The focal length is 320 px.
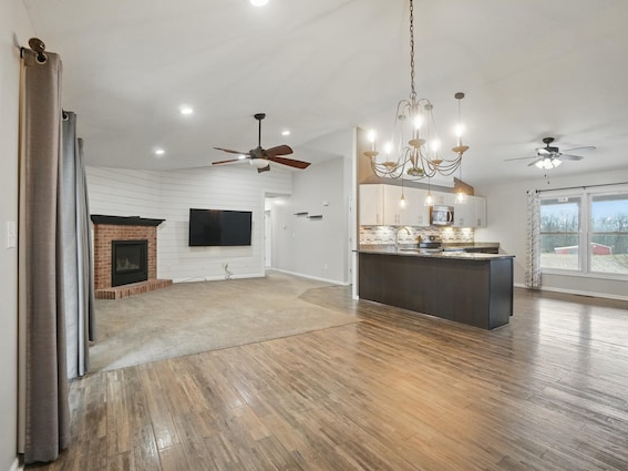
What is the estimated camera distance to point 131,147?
18.5 ft

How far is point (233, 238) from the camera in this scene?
885 centimetres

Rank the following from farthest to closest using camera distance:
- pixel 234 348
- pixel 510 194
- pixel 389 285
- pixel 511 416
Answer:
1. pixel 510 194
2. pixel 389 285
3. pixel 234 348
4. pixel 511 416

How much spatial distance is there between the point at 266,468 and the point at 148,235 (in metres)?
7.13

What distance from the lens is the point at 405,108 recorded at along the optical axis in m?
4.99

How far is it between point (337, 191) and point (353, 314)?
389 centimetres

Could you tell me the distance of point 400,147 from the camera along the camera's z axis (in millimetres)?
6573

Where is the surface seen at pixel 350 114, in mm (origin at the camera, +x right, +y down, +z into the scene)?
(576, -1881, 5034)

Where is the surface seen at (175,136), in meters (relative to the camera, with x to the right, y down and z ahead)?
(-2.17, -1.55, 5.15)

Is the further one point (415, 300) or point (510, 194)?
point (510, 194)

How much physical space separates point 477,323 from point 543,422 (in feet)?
7.41

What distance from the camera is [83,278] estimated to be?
9.87ft

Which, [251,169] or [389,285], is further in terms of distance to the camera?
[251,169]

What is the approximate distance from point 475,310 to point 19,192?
4693 mm

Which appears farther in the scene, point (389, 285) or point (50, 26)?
point (389, 285)

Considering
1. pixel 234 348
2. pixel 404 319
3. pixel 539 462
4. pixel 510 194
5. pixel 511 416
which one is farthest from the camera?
pixel 510 194

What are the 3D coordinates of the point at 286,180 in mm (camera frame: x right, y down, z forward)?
(-821, -1669, 9780)

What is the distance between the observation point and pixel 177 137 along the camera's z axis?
17.1 ft

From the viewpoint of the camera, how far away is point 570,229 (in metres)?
7.07

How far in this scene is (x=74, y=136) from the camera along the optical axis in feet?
9.28

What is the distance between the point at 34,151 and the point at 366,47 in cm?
284

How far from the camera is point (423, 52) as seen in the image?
3.40 m

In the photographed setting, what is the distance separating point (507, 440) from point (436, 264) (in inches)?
121
